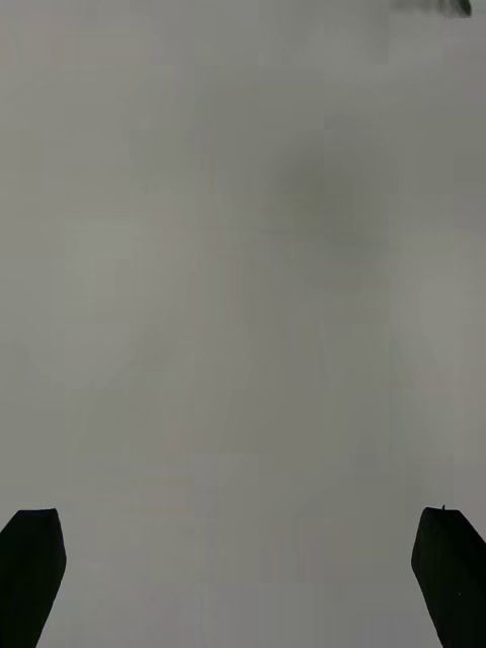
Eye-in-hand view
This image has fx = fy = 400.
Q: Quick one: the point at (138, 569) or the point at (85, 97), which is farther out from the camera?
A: point at (85, 97)
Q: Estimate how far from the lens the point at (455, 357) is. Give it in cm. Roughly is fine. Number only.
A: 35
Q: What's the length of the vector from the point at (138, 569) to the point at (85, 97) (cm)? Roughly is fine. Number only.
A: 51
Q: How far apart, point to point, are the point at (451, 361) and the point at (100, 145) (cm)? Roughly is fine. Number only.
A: 43
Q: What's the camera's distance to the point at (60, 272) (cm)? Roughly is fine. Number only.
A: 40
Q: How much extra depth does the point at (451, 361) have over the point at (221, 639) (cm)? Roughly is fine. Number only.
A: 5
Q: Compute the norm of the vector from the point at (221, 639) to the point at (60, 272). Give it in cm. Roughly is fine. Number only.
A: 35
